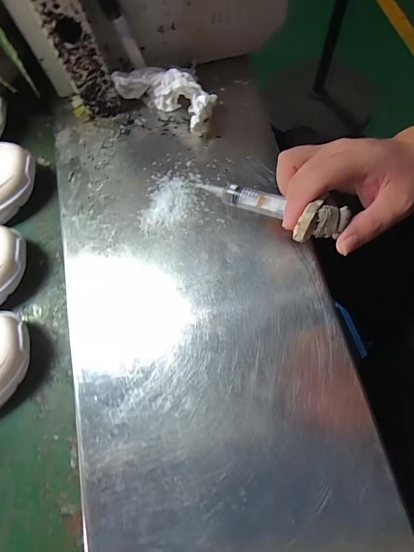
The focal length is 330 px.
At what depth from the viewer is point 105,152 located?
1.199 ft

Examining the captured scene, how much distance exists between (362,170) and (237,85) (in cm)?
21.8

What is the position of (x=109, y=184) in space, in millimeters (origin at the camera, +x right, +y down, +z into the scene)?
(-102, -97, 351)

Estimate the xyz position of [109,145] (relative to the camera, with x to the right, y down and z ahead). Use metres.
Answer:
(-0.108, -0.145, 0.369)

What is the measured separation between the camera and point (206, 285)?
0.31m

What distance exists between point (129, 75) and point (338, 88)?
3.876ft

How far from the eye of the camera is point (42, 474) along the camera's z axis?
29.5 cm

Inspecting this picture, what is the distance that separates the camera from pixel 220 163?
0.35 m

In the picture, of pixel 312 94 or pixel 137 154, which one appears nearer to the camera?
pixel 137 154

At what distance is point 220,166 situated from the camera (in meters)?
0.35

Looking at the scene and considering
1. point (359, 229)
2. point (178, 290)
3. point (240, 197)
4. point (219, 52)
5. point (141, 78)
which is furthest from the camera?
point (219, 52)

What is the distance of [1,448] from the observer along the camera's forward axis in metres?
0.30

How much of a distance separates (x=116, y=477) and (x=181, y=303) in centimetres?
14.7

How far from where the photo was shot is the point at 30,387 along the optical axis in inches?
12.62

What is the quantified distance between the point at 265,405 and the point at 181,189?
21.9 cm

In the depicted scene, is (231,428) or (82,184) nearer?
(231,428)

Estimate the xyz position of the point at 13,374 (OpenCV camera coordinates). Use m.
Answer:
(-0.169, 0.085, 0.290)

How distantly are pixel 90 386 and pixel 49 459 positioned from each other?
0.08m

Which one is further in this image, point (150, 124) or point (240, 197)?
point (150, 124)

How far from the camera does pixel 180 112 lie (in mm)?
374

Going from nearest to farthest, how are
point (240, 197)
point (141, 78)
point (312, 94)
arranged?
point (240, 197) < point (141, 78) < point (312, 94)

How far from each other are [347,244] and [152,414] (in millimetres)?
203

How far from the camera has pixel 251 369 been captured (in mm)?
279
